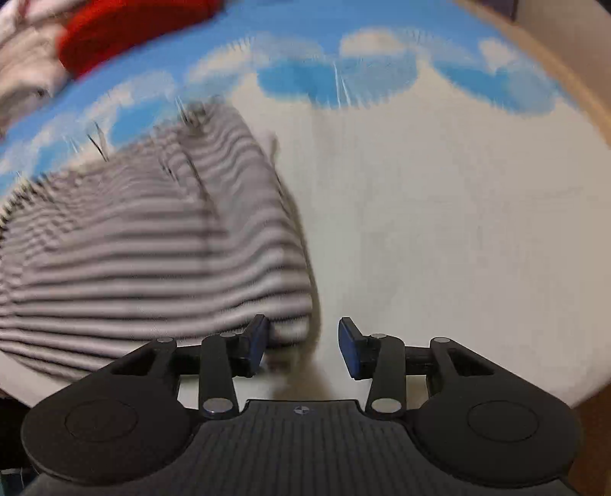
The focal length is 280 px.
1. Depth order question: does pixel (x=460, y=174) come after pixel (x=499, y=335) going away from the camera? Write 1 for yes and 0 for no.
1
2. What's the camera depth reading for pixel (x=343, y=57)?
15.5 inches
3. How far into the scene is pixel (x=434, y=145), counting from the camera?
11.1 inches
